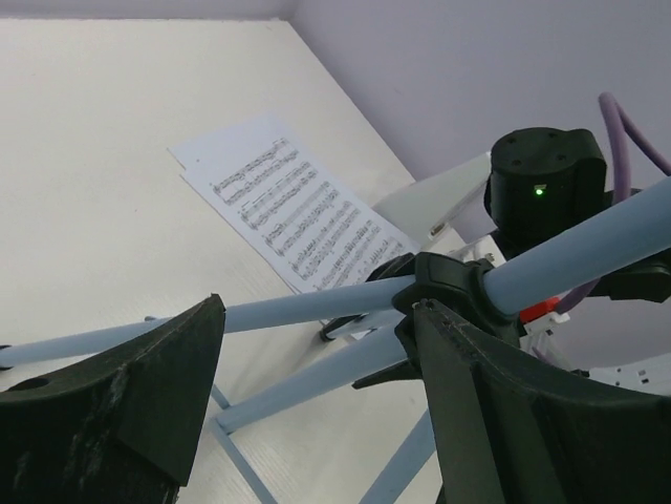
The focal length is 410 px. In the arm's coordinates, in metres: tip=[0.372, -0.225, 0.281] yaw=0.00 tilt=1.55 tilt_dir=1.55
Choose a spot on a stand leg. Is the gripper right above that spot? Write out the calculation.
Stand leg: pixel (379, 351)
Where the gripper would land: (134, 449)
Offset right in the picture ≈ 0.061 m
Offset up in the picture ≈ 0.015 m
Picture right, in the arm's axes = (cos(yaw), sin(yaw)) = (cos(0.00), sin(0.00)) = (1.000, 0.000)
Picture up, in the arm's axes = (-sin(yaw), cos(yaw)) = (0.000, 1.000)
Move = offset right × picture right + offset up × picture up = 0.061 × (1.000, 0.000) + 0.015 × (0.000, 1.000) = (0.061, 0.015) m
New position = tip + move = (0.372, -0.225) + (0.061, 0.015) = (0.433, -0.210) m
Length of the move = √(0.061² + 0.015²) = 0.063 m
Lined up (within 0.02 m)? 0.063 ≥ 0.02, so no
